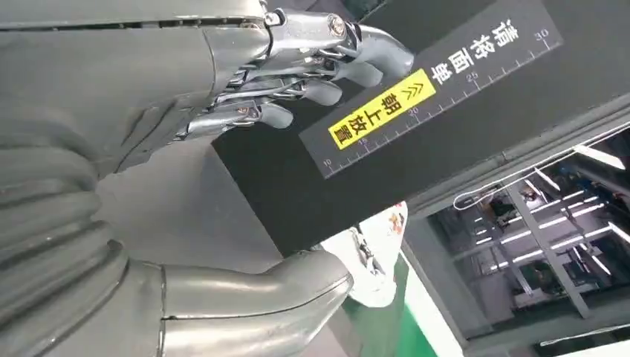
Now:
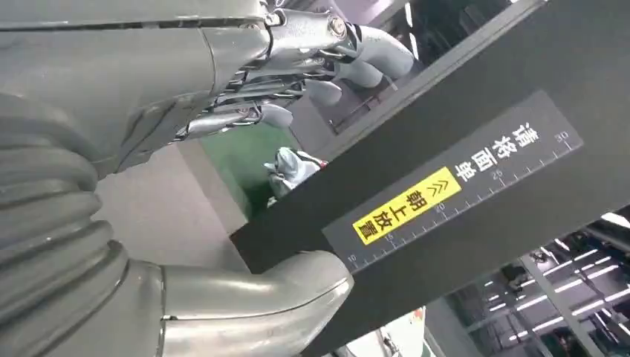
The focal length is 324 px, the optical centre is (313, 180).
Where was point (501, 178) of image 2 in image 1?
[476, 80]
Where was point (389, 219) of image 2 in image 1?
[364, 123]
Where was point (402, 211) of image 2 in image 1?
[376, 115]
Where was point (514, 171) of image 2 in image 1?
[489, 73]
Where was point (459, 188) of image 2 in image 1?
[434, 91]
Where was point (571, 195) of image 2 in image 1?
[542, 97]
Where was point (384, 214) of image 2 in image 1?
[359, 118]
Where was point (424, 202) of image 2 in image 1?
[399, 106]
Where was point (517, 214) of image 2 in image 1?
[487, 117]
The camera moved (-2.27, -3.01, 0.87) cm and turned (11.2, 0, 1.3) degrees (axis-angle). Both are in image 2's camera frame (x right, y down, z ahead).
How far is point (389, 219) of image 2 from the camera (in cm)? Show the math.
In image 1: (364, 123)
Lens distortion: small
Without the rotation = (364, 123) rotated by (-11.2, 0, -1.3) degrees = (363, 186)
Shift in y = 186 - 219 = -33 px
Pixels from centre = 186 - 180 = 6 px
Depth = (focal length * move down - pixels from centre * move ahead) / shift = (324 * (-3.01) - 6 * 0.87) / (-33) = (-975.24 - 5.22) / (-33) = -980.46 / (-33) = 29.7 cm
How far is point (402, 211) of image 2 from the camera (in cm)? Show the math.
In image 1: (376, 115)
Lens distortion: small
Without the rotation = (376, 115) rotated by (-11.2, 0, -1.3) degrees = (374, 178)
Shift in y = 178 - 211 = -33 px
Pixels from centre = 178 - 180 = -2 px
Depth = (focal length * move down - pixels from centre * move ahead) / shift = (324 * (-3.01) - (-2) * 0.87) / (-33) = (-975.24 - (-1.74)) / (-33) = -973.5 / (-33) = 29.5 cm
